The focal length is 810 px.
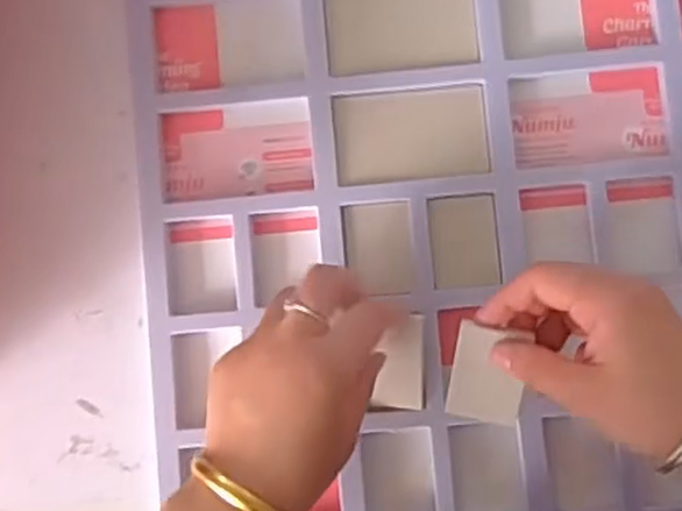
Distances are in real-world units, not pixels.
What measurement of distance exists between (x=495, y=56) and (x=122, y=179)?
0.24 metres

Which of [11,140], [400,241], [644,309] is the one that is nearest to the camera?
[644,309]

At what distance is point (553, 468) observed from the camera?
452 mm

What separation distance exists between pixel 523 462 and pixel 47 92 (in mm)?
366

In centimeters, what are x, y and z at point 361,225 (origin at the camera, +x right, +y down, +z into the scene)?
(1.3, -1.8, 47.2)

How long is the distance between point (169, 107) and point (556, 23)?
237mm

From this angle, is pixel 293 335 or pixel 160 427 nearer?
pixel 293 335

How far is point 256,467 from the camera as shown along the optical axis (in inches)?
15.08

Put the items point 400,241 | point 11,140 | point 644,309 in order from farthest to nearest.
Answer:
point 11,140 > point 400,241 > point 644,309

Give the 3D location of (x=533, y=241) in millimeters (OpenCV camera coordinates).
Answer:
(112, -8, 460)

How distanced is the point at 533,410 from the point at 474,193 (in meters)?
0.13

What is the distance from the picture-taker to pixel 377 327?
1.316 feet

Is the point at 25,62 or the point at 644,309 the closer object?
the point at 644,309

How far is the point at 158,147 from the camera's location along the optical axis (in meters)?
0.49

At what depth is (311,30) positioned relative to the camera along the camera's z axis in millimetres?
472

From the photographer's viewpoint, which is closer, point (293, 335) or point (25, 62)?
point (293, 335)

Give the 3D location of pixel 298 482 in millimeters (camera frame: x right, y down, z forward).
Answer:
(-19, 106, 386)

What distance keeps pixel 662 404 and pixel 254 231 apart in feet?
0.80

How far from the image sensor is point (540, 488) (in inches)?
17.84

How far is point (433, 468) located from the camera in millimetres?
461

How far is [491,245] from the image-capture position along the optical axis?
0.46m

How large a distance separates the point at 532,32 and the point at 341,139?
130 mm

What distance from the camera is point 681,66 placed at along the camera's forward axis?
446 mm
